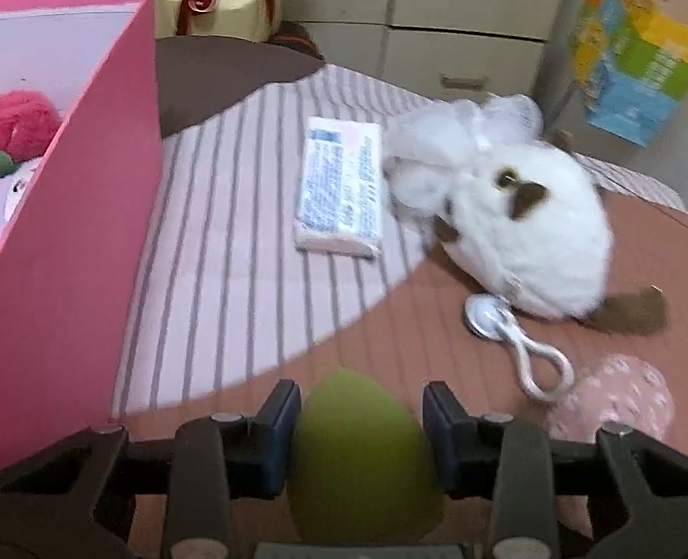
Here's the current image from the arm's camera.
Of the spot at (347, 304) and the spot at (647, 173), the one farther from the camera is the spot at (647, 173).
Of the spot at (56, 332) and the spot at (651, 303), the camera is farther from the spot at (651, 303).
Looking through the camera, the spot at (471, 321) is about 0.243 m away.
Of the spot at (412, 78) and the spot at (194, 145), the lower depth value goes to the spot at (194, 145).
